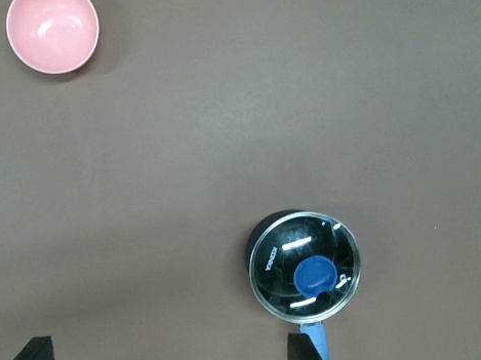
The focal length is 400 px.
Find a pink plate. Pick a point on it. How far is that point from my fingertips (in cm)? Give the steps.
Where the fingertips would meet: pixel (171, 342), depth ~ 16.4 cm
Pink plate: pixel (52, 22), depth ~ 62.2 cm
Ahead = object depth - fingertip depth = 62.2 - 16.4 = 45.8 cm
Right of the fingertips ~ -21.7 cm
Down from the fingertips ~ -33.7 cm
Total distance = sqrt(ahead**2 + right**2 + down**2) = sqrt(45.8**2 + (-21.7)**2 + (-33.7)**2) = 60.9 cm
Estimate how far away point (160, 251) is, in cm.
67.4
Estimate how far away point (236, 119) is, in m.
0.657
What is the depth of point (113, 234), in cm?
66.9
